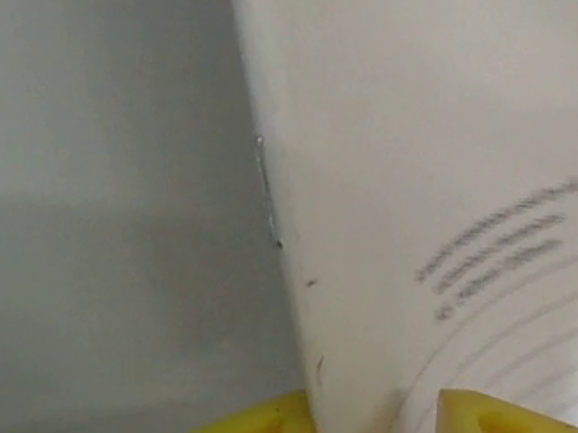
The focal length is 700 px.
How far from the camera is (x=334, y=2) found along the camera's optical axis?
0.297 ft

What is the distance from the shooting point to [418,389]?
115 mm

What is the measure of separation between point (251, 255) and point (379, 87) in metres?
0.03

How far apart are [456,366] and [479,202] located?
0.03 metres

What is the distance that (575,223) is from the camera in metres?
0.12

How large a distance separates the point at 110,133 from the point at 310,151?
0.03m

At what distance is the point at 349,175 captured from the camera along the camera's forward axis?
9.8 centimetres

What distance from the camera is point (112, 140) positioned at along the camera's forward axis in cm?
9.2

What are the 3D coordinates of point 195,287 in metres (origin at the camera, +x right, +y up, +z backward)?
(-0.013, -0.010, -0.103)

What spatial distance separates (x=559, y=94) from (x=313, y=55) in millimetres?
43

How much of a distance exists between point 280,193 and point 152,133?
0.02 meters

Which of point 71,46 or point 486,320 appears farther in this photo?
point 486,320

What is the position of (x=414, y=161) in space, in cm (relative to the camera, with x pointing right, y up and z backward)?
(1.9, 0.8, -10.1)

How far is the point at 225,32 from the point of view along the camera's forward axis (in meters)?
0.09

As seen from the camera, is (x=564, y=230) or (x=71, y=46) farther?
(x=564, y=230)

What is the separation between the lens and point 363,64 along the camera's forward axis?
0.09 metres

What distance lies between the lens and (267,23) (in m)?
0.09

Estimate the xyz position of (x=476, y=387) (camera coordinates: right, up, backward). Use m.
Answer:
(0.032, -0.030, -0.119)

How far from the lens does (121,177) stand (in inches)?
3.71

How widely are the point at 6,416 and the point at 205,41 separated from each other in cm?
5.8
